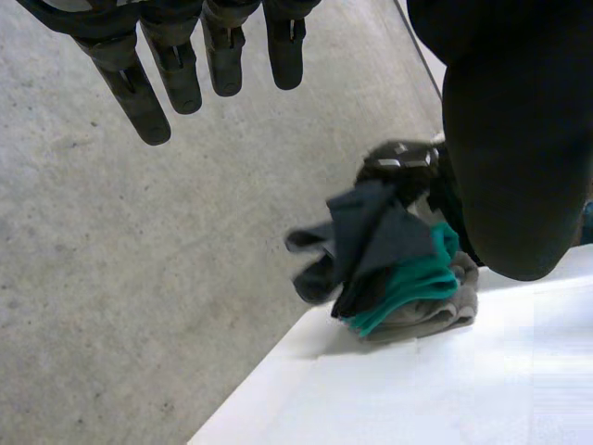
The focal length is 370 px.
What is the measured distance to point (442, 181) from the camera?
1764 millimetres

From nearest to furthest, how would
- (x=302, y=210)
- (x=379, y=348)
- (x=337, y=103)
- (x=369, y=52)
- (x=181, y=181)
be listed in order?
1. (x=379, y=348)
2. (x=181, y=181)
3. (x=302, y=210)
4. (x=337, y=103)
5. (x=369, y=52)

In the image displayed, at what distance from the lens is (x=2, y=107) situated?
0.591m

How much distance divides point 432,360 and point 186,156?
0.647 metres

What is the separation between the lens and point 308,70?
1327 millimetres

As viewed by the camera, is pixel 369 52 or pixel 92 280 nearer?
pixel 92 280

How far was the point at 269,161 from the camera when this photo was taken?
3.371 ft

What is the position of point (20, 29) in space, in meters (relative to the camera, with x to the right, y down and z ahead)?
(-0.496, -0.352, 0.648)

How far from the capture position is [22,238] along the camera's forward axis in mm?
559

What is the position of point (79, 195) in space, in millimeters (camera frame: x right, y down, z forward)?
(-385, -54, 637)

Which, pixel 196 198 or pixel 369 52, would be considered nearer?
pixel 196 198

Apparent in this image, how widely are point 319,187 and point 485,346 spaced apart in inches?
30.11

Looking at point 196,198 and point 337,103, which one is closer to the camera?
point 196,198

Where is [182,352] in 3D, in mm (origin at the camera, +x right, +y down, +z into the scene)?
(-217, 242, 689)

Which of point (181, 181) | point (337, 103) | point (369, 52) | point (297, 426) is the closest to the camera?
point (297, 426)

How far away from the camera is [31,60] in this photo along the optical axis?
0.645 metres

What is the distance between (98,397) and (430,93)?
2439 mm

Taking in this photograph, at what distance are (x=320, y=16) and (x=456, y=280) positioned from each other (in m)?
1.388

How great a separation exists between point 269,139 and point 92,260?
1.967 feet

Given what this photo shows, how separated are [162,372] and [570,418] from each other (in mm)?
594

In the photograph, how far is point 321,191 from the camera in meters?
1.164

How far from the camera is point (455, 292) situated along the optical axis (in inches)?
22.10

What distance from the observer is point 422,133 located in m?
2.019
